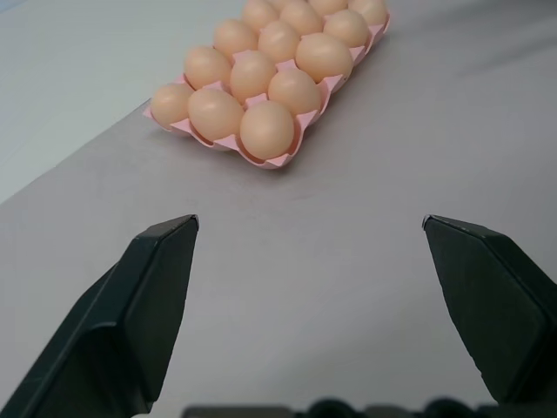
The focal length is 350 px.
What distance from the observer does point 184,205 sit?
0.806ft

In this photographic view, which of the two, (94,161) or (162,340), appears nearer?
(162,340)

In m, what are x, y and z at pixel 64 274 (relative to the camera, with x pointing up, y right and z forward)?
(-0.043, -0.144, 0.228)

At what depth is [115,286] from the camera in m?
0.064

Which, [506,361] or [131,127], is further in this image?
[131,127]

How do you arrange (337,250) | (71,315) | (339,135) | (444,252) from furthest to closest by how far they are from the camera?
(339,135) > (337,250) > (444,252) > (71,315)

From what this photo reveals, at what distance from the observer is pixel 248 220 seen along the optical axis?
0.759ft

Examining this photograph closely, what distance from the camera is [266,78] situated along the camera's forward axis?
26.7cm

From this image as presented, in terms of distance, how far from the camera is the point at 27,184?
0.937 ft

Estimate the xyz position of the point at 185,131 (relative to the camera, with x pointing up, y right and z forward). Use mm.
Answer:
(61, -71, 261)

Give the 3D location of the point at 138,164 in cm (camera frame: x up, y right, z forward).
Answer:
(3.8, -11.3, 27.8)

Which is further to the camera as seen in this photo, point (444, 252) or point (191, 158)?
point (191, 158)

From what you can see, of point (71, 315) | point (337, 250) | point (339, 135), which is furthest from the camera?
point (339, 135)

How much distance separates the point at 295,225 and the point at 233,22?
201mm

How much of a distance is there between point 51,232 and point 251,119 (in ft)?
0.556

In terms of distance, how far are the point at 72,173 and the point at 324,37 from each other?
0.768ft

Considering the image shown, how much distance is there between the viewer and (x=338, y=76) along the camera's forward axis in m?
0.274

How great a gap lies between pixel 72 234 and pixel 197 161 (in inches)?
4.15

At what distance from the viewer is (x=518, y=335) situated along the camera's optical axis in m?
0.064

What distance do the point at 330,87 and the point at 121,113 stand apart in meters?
0.198

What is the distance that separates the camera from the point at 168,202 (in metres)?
0.249

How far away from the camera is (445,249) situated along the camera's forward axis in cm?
9.3
